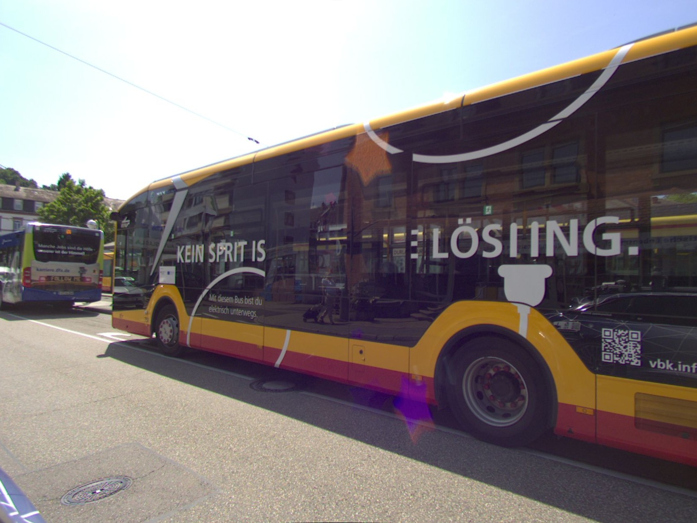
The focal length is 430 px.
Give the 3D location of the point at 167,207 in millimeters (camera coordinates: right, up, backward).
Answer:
(-3152, 921, -7493)

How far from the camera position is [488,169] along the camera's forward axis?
380 centimetres

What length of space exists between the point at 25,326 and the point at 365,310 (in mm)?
11242

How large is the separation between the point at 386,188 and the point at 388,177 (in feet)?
1.96

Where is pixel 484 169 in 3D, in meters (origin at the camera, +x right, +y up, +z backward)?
(1.20, 0.79, -3.87)

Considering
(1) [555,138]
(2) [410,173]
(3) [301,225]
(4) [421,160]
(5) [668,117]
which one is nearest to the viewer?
(5) [668,117]

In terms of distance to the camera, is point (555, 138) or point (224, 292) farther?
point (224, 292)

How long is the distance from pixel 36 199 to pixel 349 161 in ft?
300

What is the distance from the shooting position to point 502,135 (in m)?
3.75

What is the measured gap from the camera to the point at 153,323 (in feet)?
26.4

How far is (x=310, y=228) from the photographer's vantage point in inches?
347

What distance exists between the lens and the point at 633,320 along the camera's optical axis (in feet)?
9.91

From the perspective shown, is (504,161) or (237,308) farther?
(237,308)

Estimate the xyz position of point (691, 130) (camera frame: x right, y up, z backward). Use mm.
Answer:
(2425, 904, -3125)

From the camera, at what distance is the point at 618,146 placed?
11.1ft

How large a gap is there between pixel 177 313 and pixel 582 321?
21.3 ft

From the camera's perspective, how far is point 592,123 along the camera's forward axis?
327 centimetres

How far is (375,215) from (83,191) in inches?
2145

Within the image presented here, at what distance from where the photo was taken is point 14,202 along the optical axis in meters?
73.9

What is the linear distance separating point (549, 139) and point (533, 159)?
1.03ft

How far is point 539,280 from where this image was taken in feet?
11.7

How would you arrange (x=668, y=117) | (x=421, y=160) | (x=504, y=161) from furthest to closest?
(x=421, y=160), (x=504, y=161), (x=668, y=117)

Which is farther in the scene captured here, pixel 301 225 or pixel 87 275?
pixel 87 275
